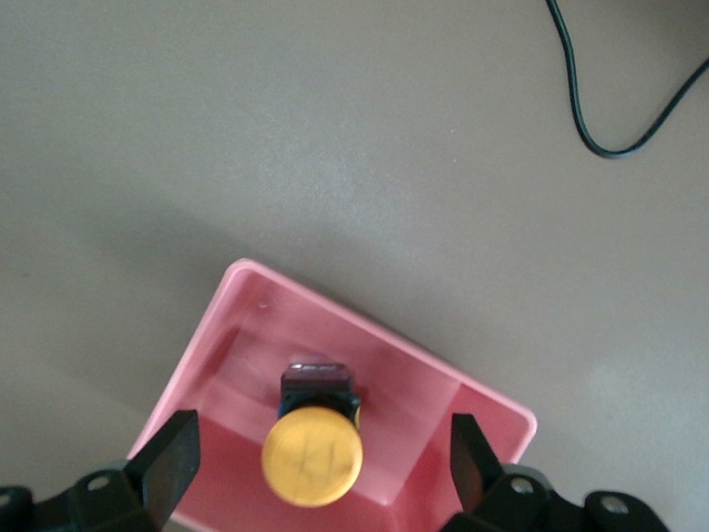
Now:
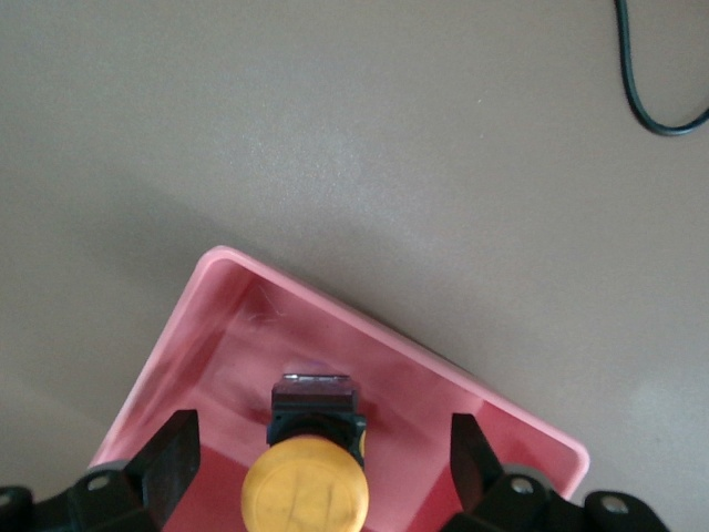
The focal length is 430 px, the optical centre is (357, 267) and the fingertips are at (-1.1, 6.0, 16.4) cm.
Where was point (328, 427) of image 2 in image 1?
[329, 402]
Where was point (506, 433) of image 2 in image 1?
[477, 409]
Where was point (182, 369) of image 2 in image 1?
[206, 362]
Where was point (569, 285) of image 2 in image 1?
[532, 285]
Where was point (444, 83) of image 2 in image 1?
[422, 116]
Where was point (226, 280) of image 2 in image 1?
[244, 286]
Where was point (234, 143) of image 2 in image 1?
[245, 169]
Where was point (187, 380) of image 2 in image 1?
[209, 371]
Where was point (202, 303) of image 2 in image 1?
[225, 306]
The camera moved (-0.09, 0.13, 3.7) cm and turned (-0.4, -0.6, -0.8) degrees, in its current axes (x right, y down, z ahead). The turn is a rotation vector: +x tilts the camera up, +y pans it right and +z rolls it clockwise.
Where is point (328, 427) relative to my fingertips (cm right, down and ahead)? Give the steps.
Same point in image 1: (329, 402)
Lens distortion: small
Corrected for the turn = (329, 402) rotated by (0.4, 0.6, 0.8) degrees = (332, 398)
Parallax in y = 398 − 427 = -29 px
Pixels from centre = 398 − 267 = 131 px
Depth = (focal length × move down − pixels from centre × move ahead) / parallax = (430 × 0.13 − 131 × 3.7) / (-29) = (55.9 − 484.7) / (-29) = -428.8 / (-29) = 14.8 cm
Right of the camera = (x − centre x) × depth / focal length = (328 − 357) × 14.8 / 430 = -1.0 cm
Down from the camera = (y − centre y) × depth / focal length = (427 − 267) × 14.8 / 430 = 5.5 cm
From the fingertips = (right, down, depth) − fingertips = (-1.0, 5.5, 14.8) − (-1.1, 6.0, 16.4) = (0.1, -0.5, -1.6) cm
Between the fingers? yes
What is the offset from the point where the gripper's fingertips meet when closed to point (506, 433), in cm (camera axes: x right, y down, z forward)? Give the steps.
Same point in image 1: (477, 409)
Lens distortion: small
Corrected for the turn = (477, 409) rotated by (0.4, 0.6, 0.8) degrees = (480, 408)
Parallax in x = 480 − 506 = -26 px
Pixels from centre = 480 − 357 = 123 px
Depth = (focal length × move right − pixels from centre × move ahead) / parallax = (430 × (-0.09) − 123 × 3.7) / (-26) = (-38.7 − 455.1) / (-26) = -493.8 / (-26) = 19.0 cm
Right of the camera = (x − centre x) × depth / focal length = (506 − 357) × 19.0 / 430 = 6.6 cm
Down from the camera = (y − centre y) × depth / focal length = (433 − 267) × 19.0 / 430 = 7.3 cm
From the fingertips = (right, down, depth) − fingertips = (6.6, 7.3, 19.0) − (-1.1, 6.0, 16.4) = (7.7, 1.3, 2.6) cm
Between the fingers? no
